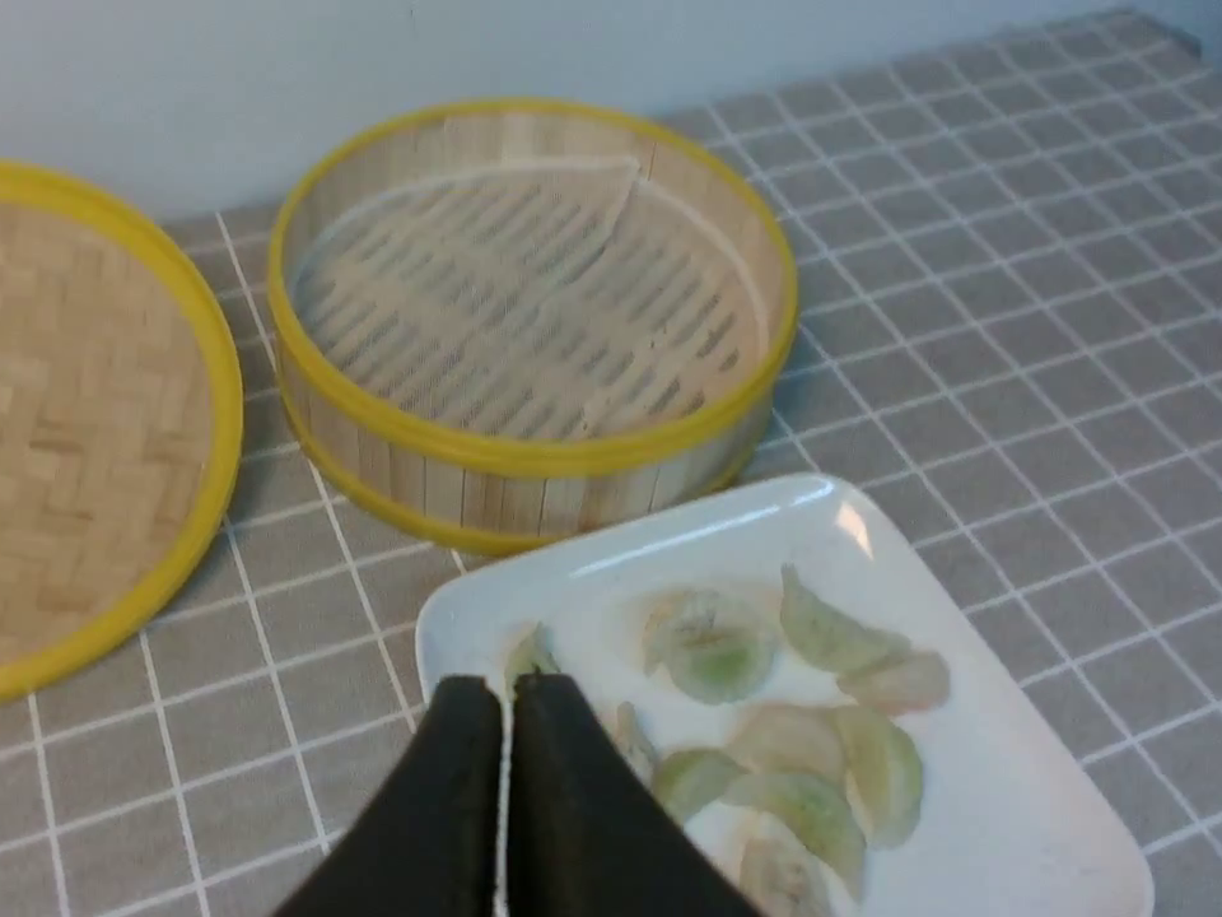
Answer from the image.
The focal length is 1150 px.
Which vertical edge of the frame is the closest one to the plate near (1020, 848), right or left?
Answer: right
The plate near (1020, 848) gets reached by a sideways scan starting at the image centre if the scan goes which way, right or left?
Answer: right
